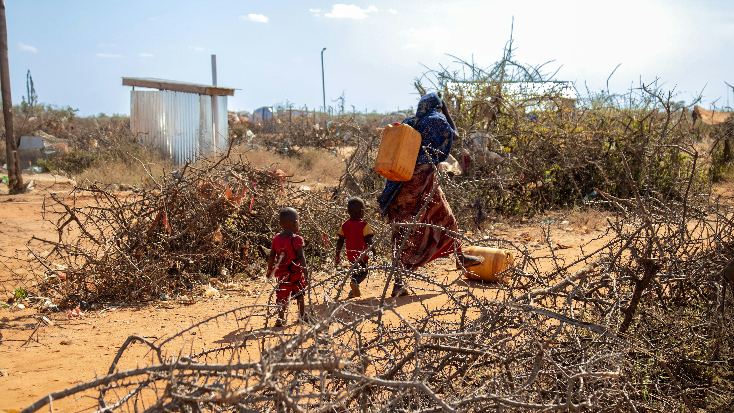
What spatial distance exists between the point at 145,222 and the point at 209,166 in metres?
0.93

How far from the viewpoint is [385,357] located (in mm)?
1997

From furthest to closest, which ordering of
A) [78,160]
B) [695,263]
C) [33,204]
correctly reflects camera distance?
[78,160]
[33,204]
[695,263]

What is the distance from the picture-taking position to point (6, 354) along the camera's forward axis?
10.7ft

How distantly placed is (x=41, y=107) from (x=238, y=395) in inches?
1341

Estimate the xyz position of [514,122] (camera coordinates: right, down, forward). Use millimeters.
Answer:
(2506, -1436, 8375)

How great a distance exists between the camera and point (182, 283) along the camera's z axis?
479cm

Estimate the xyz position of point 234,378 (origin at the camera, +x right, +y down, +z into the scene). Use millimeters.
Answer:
(-376, 488, 1393)

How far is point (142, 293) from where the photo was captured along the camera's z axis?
4.59 m

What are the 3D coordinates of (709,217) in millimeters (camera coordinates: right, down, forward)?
(5520, 183, 7918)

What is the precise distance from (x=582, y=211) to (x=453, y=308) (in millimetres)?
6478

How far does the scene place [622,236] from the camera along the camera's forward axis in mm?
2783

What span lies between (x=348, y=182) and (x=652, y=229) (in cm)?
555

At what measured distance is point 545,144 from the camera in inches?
334

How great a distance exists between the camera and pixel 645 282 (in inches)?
99.3

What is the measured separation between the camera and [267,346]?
1401 mm

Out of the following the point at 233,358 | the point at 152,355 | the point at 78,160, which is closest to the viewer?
the point at 152,355

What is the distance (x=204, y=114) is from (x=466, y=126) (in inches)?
332

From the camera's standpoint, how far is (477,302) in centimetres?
219

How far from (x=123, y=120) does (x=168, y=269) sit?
24.0 m

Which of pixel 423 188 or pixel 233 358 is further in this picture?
pixel 423 188

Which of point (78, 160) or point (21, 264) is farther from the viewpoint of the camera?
point (78, 160)

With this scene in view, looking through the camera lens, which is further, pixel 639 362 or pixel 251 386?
pixel 639 362
